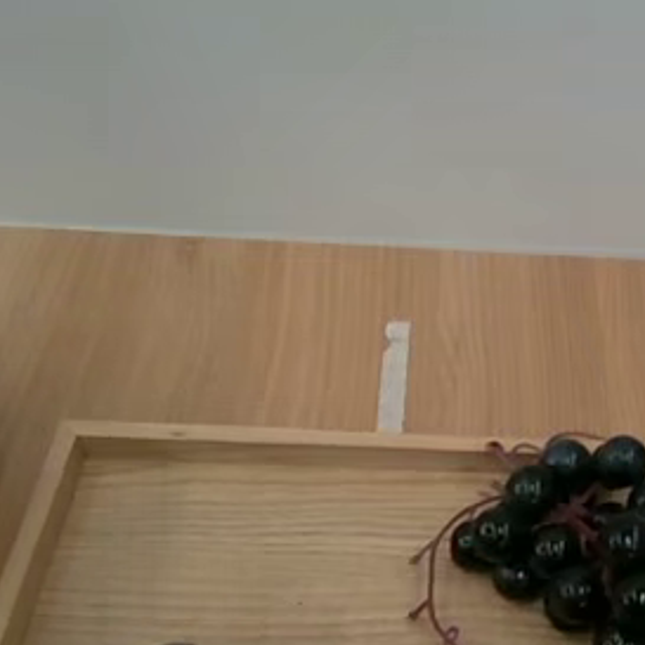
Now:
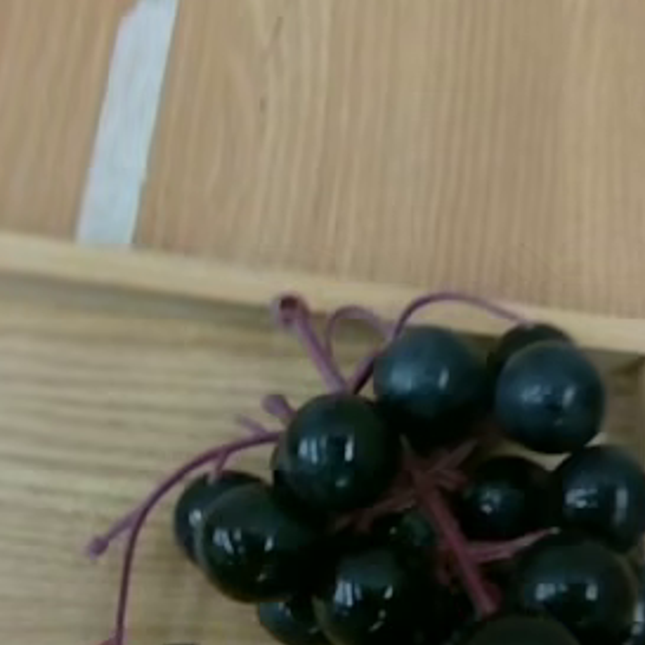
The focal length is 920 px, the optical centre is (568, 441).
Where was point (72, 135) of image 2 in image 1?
[368, 402]
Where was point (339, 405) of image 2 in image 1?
[530, 467]
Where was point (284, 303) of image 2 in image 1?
[489, 445]
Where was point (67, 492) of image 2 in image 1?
[392, 547]
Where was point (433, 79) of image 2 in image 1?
[537, 359]
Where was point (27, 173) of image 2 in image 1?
[349, 420]
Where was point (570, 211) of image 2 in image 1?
[617, 411]
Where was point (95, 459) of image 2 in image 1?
[403, 532]
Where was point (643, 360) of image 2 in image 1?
out of view
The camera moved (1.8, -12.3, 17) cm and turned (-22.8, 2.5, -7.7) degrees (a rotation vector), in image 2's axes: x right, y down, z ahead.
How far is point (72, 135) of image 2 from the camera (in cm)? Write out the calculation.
Match in image 1: (368, 402)
Lens distortion: too large to triangulate
Depth ~ 20.9 cm
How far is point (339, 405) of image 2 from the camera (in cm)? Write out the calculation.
Match in image 1: (530, 467)
Lens distortion: small
With the camera's turn undone = (530, 467) rotated by (22.8, -2.5, 7.7) degrees = (508, 76)
Shift in y = 76 - 405 = -329 px
Pixels from centre = 76 - 441 = -365 px
Depth = (focal length * move down - pixels from centre * move ahead) / shift = (920 * (-12.3) - (-365) * 17) / (-329) = (-11316 - (-6205)) / (-329) = -5111 / (-329) = 15.5 cm
